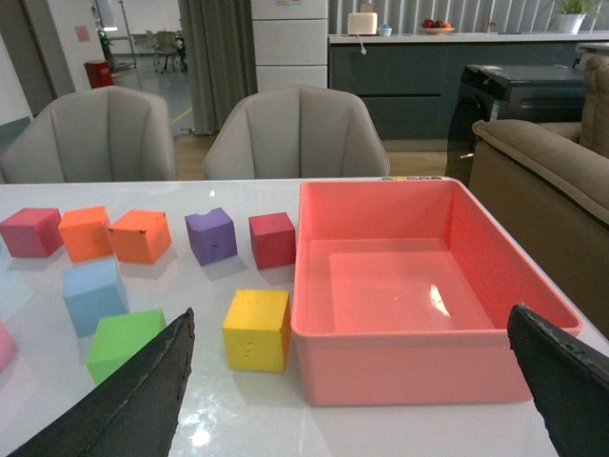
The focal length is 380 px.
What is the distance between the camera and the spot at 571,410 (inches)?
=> Looks like 3.1 in.
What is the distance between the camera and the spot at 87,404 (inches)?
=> Looks like 2.7 in.
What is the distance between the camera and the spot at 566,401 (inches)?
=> Looks like 3.1 in.
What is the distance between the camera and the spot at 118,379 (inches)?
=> Looks like 2.9 in.
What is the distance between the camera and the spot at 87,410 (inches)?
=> Looks like 2.6 in.
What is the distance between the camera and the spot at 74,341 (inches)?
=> Looks like 17.6 in.
